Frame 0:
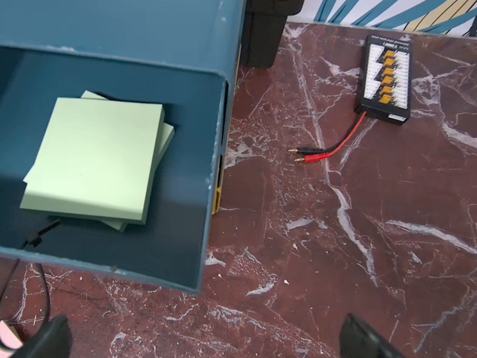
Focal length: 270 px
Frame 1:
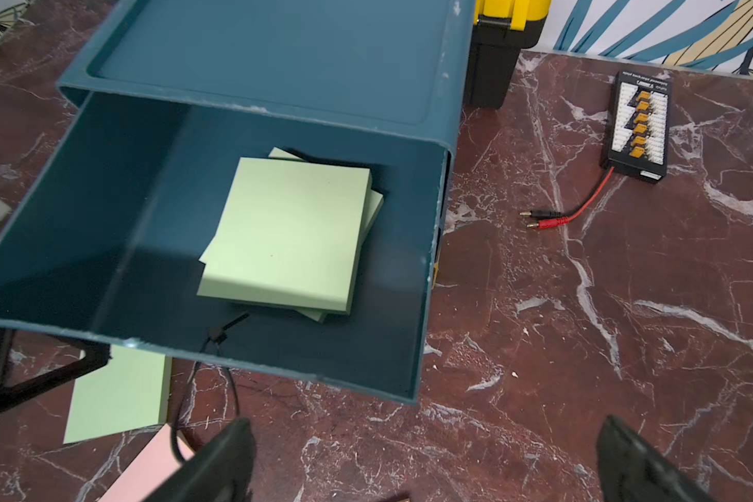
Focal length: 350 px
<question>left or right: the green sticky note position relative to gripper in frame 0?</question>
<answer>left</answer>
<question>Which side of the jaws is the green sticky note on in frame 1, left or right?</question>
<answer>left</answer>
